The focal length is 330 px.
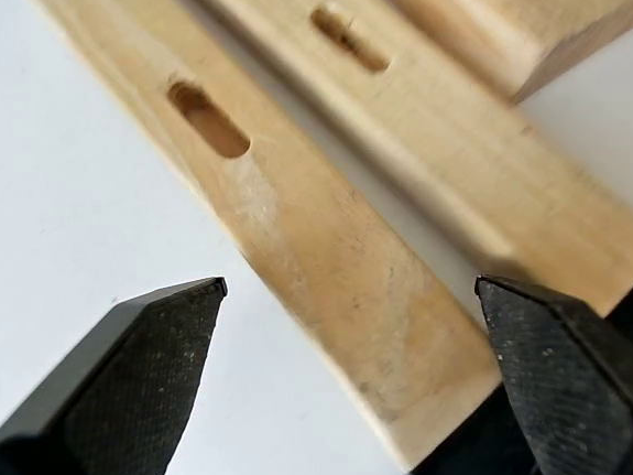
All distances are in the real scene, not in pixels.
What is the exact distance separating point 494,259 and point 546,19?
2.98 inches

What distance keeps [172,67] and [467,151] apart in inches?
3.77

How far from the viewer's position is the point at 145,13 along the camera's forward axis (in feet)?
0.399

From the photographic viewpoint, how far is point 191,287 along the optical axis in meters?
0.090

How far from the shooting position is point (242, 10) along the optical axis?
12.5 cm

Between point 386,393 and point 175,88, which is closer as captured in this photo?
point 386,393

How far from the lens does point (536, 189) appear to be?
0.094 meters

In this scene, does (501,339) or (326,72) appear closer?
(501,339)

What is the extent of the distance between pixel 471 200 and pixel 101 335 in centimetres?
9.5

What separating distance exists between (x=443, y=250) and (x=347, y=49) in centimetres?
7.6

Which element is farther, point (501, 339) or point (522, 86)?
point (522, 86)

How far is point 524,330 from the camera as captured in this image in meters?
0.071

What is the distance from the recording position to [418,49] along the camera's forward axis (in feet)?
0.365

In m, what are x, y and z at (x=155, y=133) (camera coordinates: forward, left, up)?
(0.108, 0.048, 0.031)

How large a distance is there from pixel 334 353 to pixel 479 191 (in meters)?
0.062

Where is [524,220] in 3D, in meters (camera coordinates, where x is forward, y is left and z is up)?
(0.092, -0.059, 0.005)

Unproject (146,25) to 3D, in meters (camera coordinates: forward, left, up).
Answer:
(0.120, 0.056, 0.069)

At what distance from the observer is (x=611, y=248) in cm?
8.7

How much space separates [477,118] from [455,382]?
0.254ft

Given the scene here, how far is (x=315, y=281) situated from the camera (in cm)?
8.7

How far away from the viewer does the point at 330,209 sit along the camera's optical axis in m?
0.093
